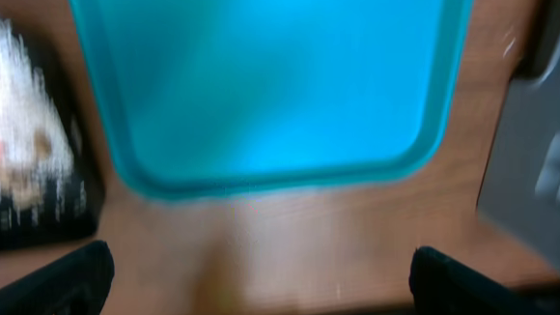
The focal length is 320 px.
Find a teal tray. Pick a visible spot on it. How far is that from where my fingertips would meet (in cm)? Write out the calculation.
Where the fingertips would meet: at (259, 257), depth ~ 9.5 cm
Teal tray: at (273, 74), depth ~ 26.7 cm
Forward = object depth - fingertip depth = 26.7 - 9.5 = 17.2 cm
Right of the fingertips ~ 1.0 cm
Down from the fingertips ~ -9.5 cm
Distance = sqrt(forward**2 + right**2 + down**2) = sqrt(17.2**2 + 1.0**2 + (-9.5)**2) = 19.7 cm
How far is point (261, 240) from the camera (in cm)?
34.5
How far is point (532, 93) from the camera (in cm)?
28.1
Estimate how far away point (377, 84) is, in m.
0.28
